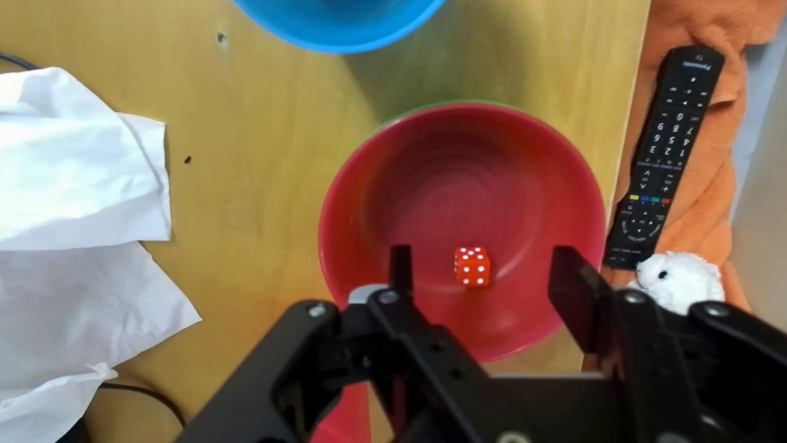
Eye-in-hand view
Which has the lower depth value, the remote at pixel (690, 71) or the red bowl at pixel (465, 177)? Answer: red bowl
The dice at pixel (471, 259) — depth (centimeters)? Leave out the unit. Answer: 22.5
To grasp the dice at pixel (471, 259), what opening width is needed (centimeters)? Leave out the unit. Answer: 1.7
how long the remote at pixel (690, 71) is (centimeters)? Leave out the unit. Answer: 21.2
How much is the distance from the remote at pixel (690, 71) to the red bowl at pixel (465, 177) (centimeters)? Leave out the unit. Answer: 29.8
